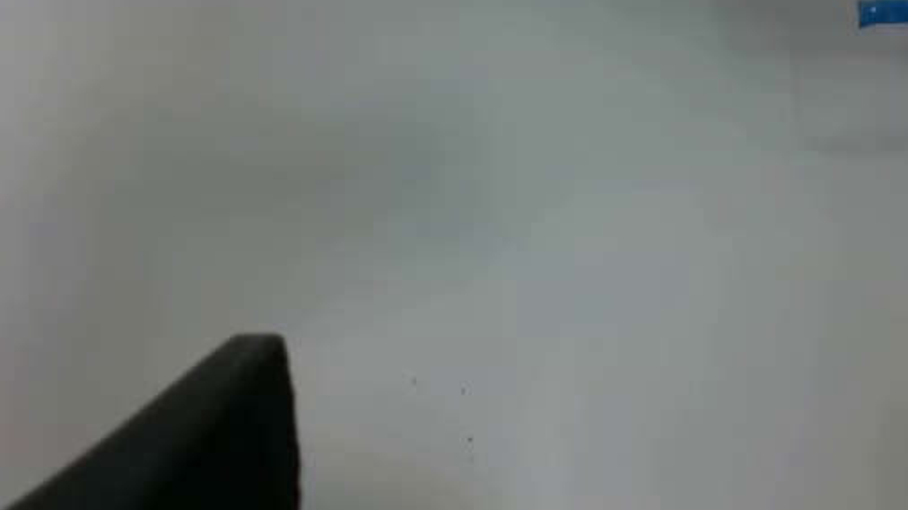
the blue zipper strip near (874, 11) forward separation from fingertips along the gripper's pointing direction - 0.361 m
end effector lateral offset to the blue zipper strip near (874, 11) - 0.127 m right
